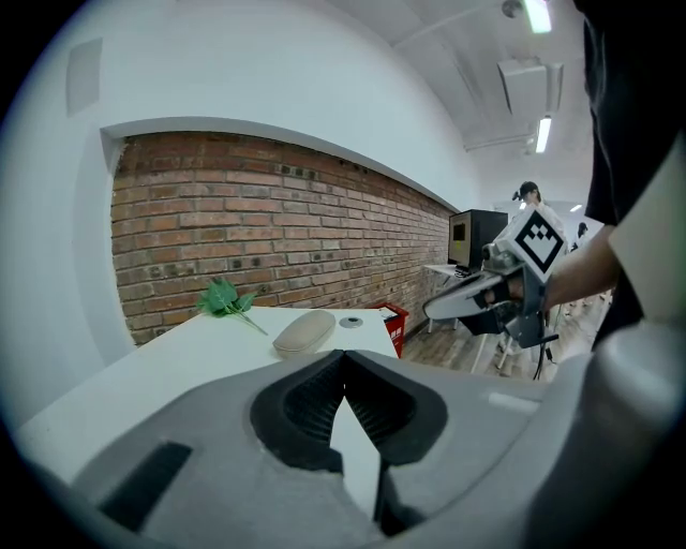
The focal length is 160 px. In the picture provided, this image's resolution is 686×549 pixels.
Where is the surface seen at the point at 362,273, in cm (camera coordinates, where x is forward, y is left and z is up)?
(101.8, -12.3, -0.7)

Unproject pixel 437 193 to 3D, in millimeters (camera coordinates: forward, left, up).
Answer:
(1324, -897, 755)

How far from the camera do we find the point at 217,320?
42.1 cm

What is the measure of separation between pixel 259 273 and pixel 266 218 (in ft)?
0.784

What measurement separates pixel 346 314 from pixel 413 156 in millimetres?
1266

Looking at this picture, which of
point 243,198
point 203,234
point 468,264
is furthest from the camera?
point 468,264

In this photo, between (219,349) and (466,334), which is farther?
(466,334)

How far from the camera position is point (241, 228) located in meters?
0.575

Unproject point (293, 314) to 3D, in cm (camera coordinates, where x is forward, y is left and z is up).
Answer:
(49.3, 16.0, -13.3)

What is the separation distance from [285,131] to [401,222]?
101.3 cm

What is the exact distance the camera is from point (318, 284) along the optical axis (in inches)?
32.63

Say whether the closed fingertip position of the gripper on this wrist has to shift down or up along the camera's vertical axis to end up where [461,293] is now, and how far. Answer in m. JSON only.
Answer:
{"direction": "up", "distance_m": 0.031}

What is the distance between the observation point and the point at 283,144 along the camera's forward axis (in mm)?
611

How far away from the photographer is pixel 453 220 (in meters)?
1.261

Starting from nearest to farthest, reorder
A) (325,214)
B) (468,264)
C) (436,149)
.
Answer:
(325,214) → (468,264) → (436,149)

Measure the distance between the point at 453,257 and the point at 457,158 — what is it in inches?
67.20

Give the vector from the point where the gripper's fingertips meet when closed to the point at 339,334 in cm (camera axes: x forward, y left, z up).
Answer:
(27.8, 1.8, -9.9)

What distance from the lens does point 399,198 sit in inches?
46.33

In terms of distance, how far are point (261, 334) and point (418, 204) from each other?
61.99 inches

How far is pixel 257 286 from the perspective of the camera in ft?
2.109

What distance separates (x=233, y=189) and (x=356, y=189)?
2.176 feet

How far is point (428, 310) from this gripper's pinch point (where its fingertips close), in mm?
116

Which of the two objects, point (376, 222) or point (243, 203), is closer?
point (243, 203)

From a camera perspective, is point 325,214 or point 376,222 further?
point 376,222

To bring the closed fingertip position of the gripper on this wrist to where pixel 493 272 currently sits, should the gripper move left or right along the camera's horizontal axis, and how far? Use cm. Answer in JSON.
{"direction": "right", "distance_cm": 17.7}

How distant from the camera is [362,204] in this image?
3.126 ft

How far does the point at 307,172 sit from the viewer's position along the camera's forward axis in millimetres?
710
